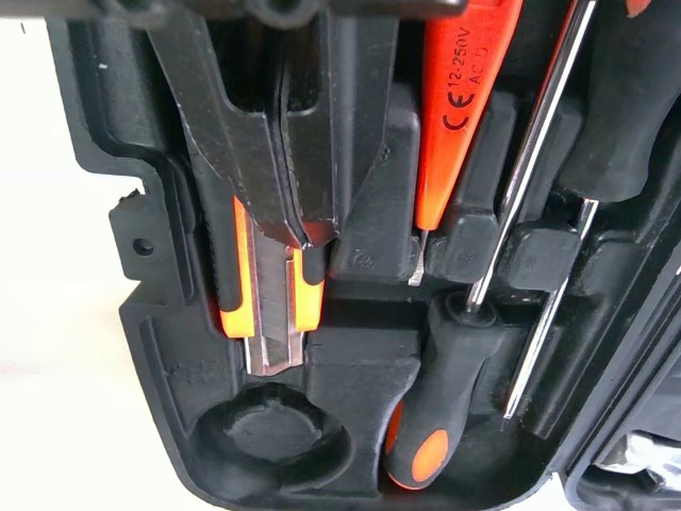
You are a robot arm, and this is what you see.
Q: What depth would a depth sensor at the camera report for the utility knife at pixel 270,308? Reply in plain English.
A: 12.1 cm or so.
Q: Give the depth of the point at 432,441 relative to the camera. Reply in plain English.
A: 15.3 cm, roughly.
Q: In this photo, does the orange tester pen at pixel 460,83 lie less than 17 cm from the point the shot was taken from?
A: Yes
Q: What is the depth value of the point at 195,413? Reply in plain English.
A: That's 14.7 cm.
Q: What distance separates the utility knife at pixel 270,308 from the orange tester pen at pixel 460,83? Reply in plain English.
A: approx 7.7 cm
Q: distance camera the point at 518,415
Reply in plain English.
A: 16.5 cm or so.
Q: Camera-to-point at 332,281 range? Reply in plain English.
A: It's roughly 13.6 cm from the lens.
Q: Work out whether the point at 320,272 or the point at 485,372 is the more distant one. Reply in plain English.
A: The farther one is the point at 485,372.
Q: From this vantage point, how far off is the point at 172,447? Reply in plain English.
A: 14.7 cm or so.
